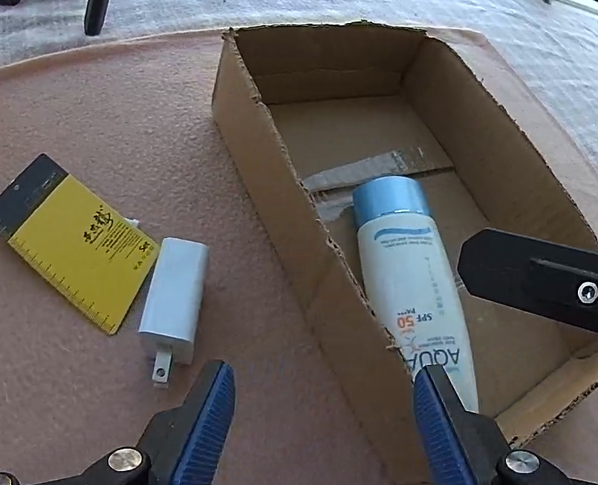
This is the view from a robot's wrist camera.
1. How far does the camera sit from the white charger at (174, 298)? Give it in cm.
approximately 18.5 cm
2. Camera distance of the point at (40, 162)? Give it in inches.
approximately 8.7 in
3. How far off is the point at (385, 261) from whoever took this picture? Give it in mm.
approximately 227 mm
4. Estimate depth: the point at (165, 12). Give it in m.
approximately 0.348 m
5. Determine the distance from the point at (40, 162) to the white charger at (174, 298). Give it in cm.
approximately 11.9 cm
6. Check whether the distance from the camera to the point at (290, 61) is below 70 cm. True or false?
true
